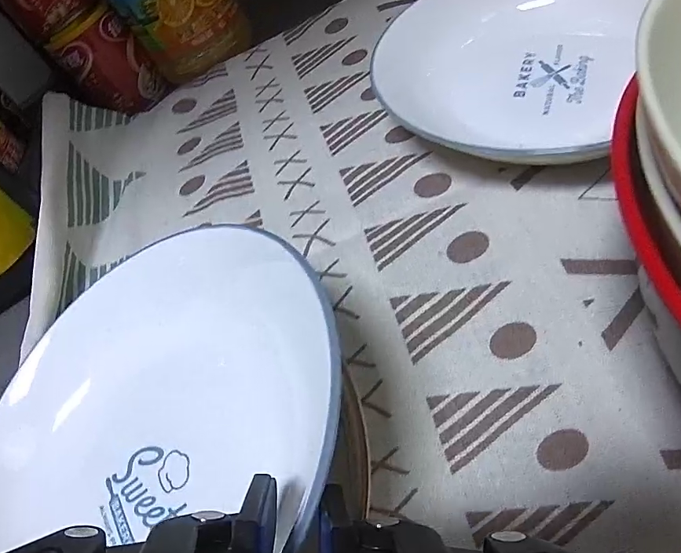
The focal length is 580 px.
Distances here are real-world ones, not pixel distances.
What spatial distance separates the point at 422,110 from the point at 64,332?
18.9cm

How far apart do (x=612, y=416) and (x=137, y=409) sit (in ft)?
0.552

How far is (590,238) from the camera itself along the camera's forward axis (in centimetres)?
21.7

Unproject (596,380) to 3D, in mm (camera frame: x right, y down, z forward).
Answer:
(89, 34, 186)

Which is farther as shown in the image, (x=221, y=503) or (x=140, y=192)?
(x=140, y=192)

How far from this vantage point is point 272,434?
16.8 cm

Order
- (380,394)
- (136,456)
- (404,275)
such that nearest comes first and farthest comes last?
(136,456), (380,394), (404,275)

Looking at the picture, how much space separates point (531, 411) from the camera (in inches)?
7.42

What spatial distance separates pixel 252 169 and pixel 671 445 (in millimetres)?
251

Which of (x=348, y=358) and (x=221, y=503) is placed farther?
(x=348, y=358)

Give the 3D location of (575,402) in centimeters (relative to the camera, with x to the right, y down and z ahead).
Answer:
(8.1, 4.1, 18.4)

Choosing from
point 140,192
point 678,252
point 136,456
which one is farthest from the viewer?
point 140,192

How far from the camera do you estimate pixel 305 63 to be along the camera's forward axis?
373mm

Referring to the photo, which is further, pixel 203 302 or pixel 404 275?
pixel 404 275

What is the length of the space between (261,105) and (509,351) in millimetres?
237

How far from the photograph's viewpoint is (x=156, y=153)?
1.243 ft

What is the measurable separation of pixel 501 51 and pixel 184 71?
9.18 inches

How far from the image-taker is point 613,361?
0.187 meters

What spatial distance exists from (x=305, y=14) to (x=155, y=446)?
34.2 centimetres

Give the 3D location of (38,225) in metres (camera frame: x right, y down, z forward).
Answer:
(-0.193, -0.037, 0.339)

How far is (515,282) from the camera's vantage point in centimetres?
21.9

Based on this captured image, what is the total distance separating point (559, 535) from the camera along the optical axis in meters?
0.161

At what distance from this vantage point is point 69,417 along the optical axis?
20.6 centimetres
